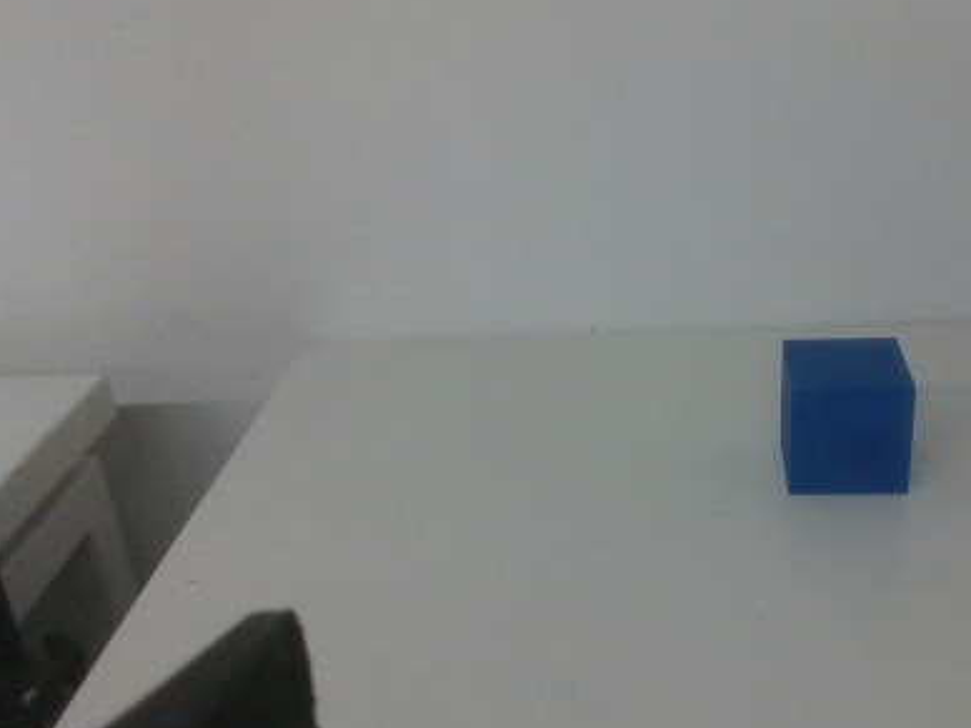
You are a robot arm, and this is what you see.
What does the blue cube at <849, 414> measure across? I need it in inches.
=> 2.1 inches
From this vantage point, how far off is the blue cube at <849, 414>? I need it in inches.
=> 18.3 inches
